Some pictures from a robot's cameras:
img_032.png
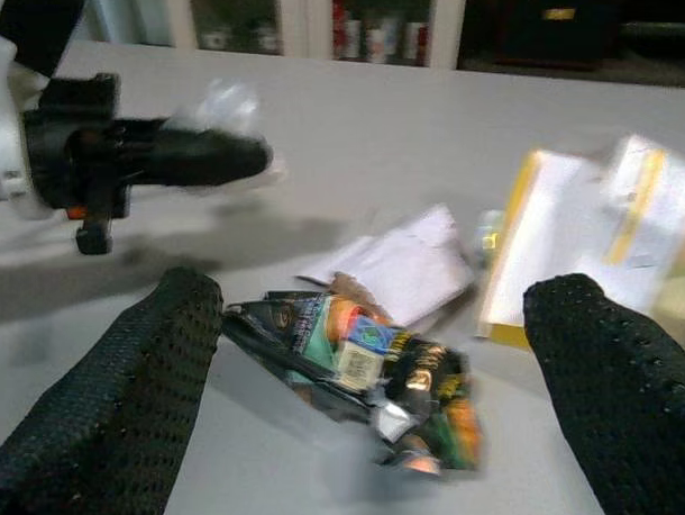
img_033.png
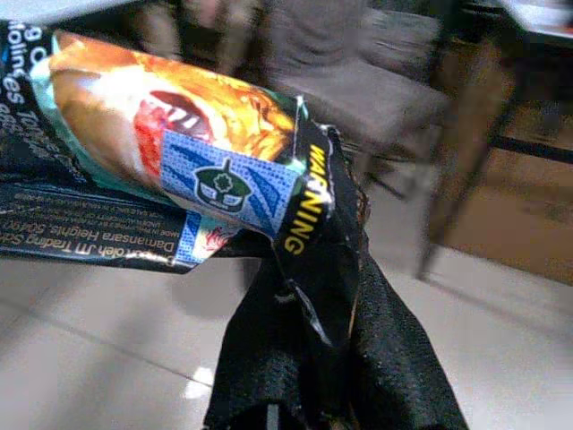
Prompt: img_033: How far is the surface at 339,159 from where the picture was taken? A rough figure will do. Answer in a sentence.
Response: The surface at 339,159 is at a depth of 0.07 meters.

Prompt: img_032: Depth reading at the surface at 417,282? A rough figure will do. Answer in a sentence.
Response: The surface at 417,282 has a depth from the camera of 0.23 meters.

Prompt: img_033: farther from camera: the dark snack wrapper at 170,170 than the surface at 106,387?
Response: no

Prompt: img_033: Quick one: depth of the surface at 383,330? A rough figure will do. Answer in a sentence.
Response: In camera coordinates, the surface at 383,330 has a depth of 0.06 meters.

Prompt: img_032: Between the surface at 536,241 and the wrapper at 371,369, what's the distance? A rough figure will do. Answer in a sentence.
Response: The surface at 536,241 and the wrapper at 371,369 sit about 0.10 meters from each other.

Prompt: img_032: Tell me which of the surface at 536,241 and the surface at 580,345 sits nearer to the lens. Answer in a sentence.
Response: Of the surface at 536,241 and the surface at 580,345, the shallower in depth is the surface at 580,345.

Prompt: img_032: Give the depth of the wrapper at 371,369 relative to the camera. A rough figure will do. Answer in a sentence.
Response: The z-distance from the camera to the wrapper at 371,369 is 0.20 meters.

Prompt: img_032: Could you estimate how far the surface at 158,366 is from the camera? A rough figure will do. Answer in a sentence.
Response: The estimated depth of the surface at 158,366 from the camera is 0.07 meters.

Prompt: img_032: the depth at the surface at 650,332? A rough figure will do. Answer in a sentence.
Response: In camera coordinates, the surface at 650,332 has a depth of 0.07 meters.

